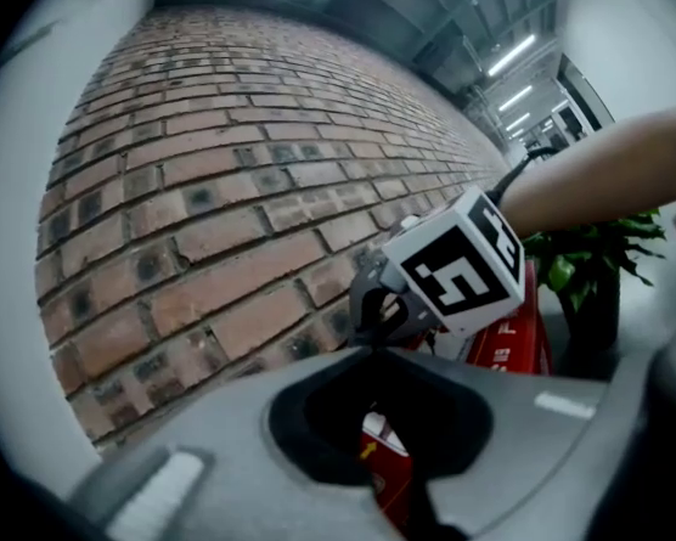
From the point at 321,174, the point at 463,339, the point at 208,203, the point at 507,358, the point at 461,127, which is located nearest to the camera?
the point at 507,358

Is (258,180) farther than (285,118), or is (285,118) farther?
(285,118)

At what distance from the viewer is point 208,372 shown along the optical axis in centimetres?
17.2

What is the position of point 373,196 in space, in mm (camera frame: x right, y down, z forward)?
(73, -156, 359)

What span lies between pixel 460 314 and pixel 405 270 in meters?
0.05

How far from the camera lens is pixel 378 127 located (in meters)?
0.47

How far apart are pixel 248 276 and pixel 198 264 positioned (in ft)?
0.20

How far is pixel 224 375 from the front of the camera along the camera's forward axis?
17.9cm

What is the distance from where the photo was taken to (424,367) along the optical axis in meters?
0.08

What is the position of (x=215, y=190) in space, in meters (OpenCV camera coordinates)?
(-0.175, -0.109, 0.225)

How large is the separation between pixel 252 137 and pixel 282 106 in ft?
0.48

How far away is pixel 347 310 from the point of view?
0.866 feet

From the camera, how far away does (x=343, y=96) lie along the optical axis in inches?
17.56

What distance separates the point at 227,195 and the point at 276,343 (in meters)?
0.21

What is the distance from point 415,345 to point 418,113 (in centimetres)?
115.7

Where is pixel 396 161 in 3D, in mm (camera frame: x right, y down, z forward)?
(161, -311, 448)

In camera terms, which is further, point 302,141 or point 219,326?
point 302,141

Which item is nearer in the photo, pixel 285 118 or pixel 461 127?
pixel 285 118

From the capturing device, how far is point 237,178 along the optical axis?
0.24 m

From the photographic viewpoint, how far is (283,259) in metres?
0.24

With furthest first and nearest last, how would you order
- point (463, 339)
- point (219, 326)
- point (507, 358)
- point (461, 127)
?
point (461, 127) → point (219, 326) → point (463, 339) → point (507, 358)

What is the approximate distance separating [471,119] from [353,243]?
4.21m

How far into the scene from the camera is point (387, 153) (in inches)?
17.23
